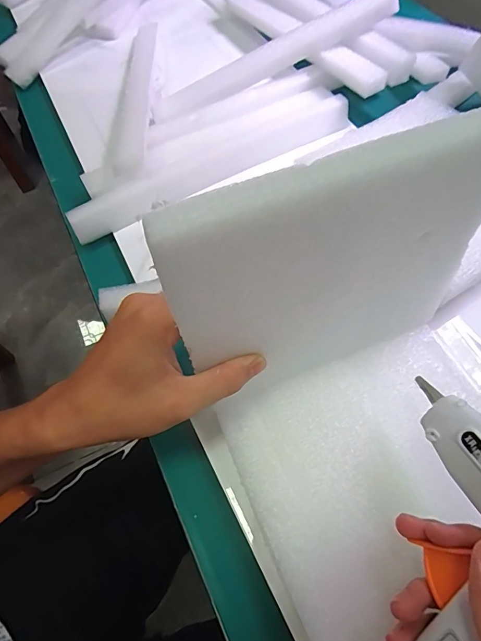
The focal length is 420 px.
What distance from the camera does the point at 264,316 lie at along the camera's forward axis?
23.5cm

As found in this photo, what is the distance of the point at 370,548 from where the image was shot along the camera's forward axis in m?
0.252

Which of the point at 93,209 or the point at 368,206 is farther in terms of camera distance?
the point at 93,209

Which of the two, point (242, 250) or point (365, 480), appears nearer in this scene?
point (242, 250)

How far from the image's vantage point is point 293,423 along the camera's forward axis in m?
0.291

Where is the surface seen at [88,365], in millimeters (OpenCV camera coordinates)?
(-88, 26, 242)

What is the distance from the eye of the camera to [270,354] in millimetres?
275

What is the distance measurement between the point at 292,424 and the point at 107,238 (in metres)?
0.254

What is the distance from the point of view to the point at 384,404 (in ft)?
0.974

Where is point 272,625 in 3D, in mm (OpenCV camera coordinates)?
(19, 187, 262)

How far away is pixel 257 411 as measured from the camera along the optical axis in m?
0.296

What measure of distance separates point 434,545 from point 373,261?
0.151 metres

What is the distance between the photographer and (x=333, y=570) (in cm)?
24.7

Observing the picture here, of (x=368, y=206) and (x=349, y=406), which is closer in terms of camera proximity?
(x=368, y=206)

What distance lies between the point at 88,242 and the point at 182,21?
1.548ft

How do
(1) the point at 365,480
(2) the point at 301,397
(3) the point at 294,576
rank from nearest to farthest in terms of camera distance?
(3) the point at 294,576
(1) the point at 365,480
(2) the point at 301,397

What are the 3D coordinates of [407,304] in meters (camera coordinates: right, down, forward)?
(0.114, -0.011, 0.288)

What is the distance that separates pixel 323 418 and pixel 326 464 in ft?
0.099

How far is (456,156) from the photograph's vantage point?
0.563ft

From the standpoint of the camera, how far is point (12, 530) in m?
0.500

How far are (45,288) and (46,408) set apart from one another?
1216 mm

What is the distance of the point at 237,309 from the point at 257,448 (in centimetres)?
11.4

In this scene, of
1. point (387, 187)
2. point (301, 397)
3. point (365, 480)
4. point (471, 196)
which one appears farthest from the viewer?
point (301, 397)
